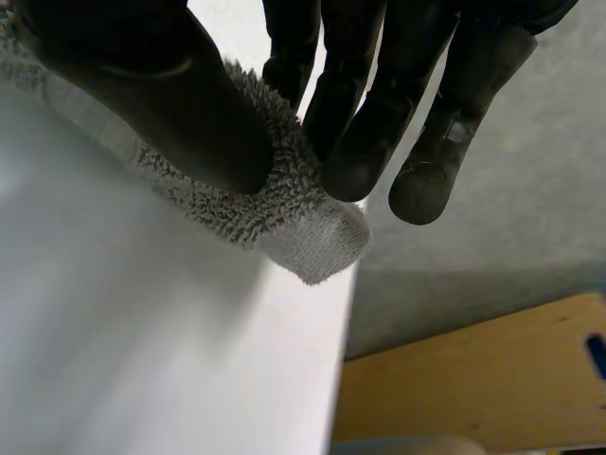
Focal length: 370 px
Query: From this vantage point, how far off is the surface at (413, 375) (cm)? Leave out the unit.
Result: 87
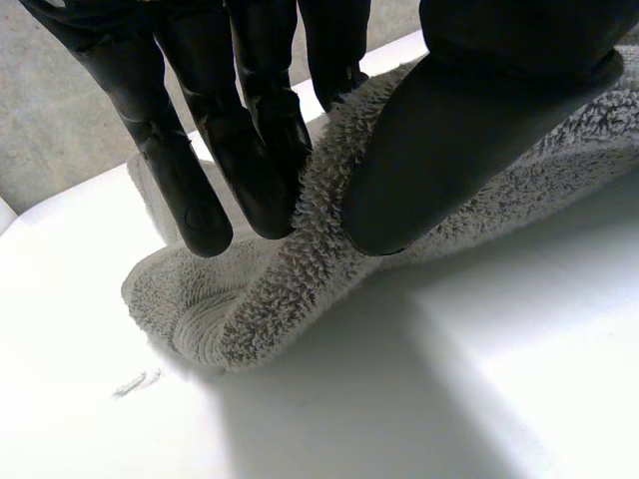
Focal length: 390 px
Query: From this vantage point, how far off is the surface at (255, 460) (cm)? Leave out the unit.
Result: 14
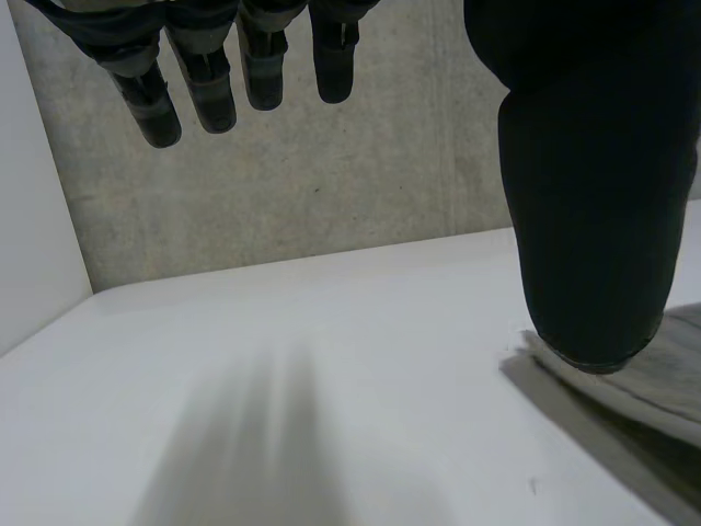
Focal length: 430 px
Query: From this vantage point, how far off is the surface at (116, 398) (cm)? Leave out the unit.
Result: 31
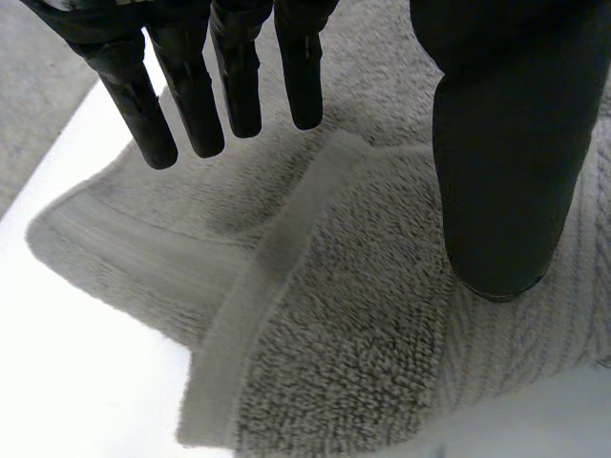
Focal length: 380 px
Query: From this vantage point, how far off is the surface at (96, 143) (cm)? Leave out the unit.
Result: 43
